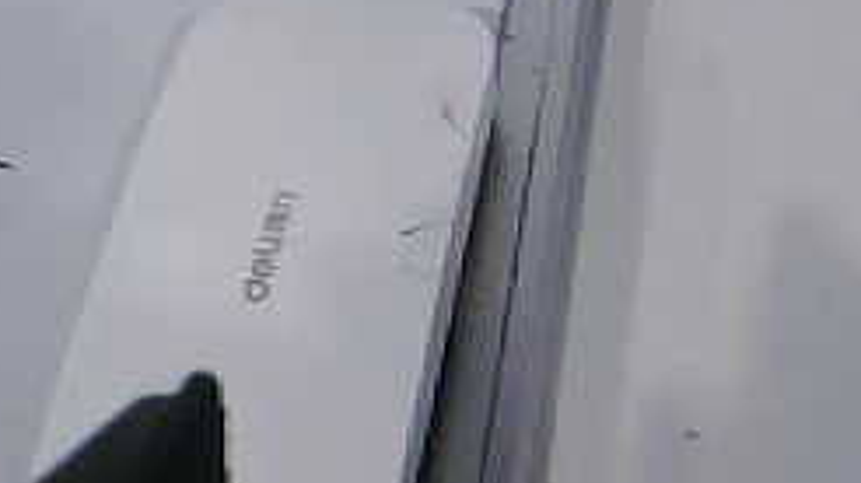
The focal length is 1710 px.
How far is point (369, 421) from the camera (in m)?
0.285
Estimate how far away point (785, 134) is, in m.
0.366
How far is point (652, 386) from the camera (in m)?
0.333
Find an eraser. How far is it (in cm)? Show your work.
Location: (281, 320)
Endpoints: (89, 281), (439, 355)
Span in pixels = sqrt((439 - 89)^2 + (355 - 281)^2) = 358 px
True span ≈ 6.4 cm
Depth = focal length * true span / span in pixels = 1710 * 6.4 / 358 = 30.6 cm
